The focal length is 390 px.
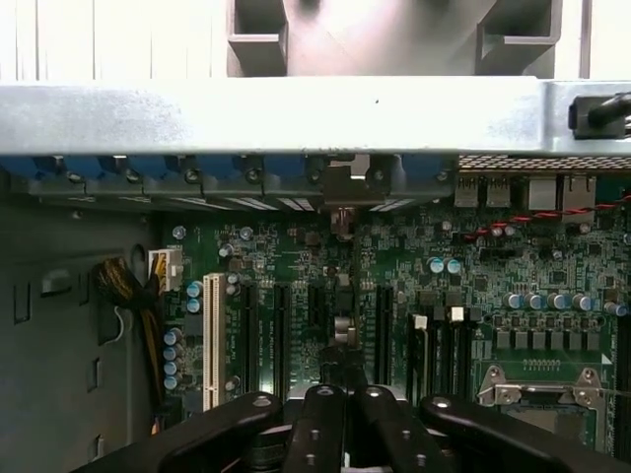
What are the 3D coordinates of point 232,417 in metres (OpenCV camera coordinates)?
(-0.020, 0.042, 0.092)

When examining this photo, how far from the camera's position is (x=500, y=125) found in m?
0.083

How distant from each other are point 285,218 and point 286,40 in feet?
0.364

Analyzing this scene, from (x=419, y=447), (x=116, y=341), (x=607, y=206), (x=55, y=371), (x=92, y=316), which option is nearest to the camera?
(x=419, y=447)

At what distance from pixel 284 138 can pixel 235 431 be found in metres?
0.067

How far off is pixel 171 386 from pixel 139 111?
192mm

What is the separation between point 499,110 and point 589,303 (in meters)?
0.189

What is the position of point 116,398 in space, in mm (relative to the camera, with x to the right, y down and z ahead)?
(-103, 82, 200)

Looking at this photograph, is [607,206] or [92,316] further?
[607,206]

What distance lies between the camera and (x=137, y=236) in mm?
218

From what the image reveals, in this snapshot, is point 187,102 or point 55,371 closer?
point 187,102

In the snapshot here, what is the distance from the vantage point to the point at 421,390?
0.225 metres

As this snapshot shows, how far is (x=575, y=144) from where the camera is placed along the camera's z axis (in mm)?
83

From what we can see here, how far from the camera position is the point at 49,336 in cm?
15.2

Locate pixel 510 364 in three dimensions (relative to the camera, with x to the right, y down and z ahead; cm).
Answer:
(11.6, 7.3, 22.9)

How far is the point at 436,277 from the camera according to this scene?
0.753 ft

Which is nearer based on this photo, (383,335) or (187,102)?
(187,102)

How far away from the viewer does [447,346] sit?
0.227 meters

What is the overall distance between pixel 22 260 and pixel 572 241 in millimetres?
271

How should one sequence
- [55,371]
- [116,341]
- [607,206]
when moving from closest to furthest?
[55,371] → [116,341] → [607,206]

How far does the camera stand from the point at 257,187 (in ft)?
0.413

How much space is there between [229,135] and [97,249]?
0.131 m

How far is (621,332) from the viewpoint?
0.741 ft
